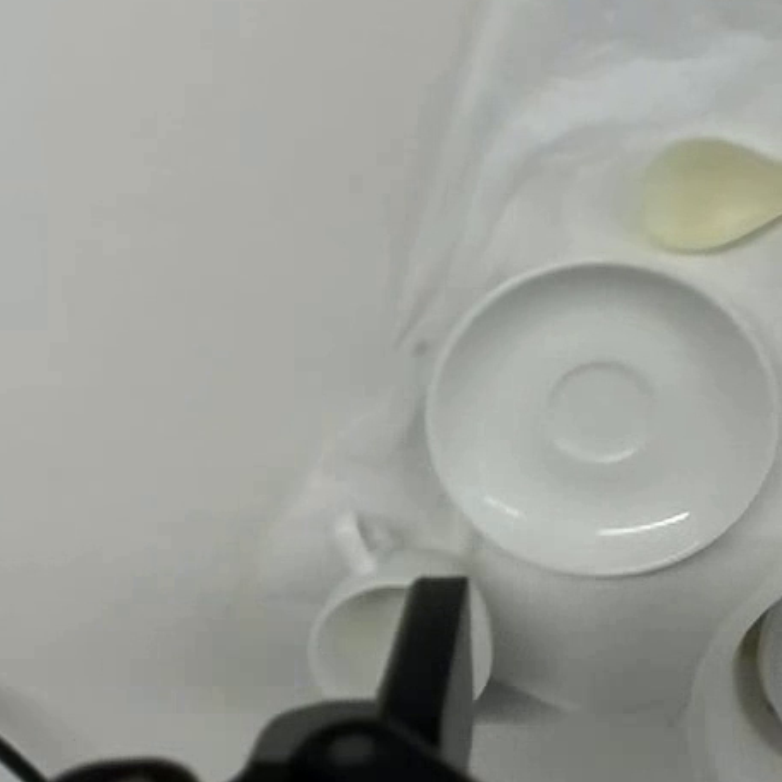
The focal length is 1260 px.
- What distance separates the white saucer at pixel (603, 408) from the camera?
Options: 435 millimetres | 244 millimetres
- 435 millimetres
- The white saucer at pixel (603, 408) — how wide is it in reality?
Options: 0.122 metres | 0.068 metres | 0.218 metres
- 0.122 metres
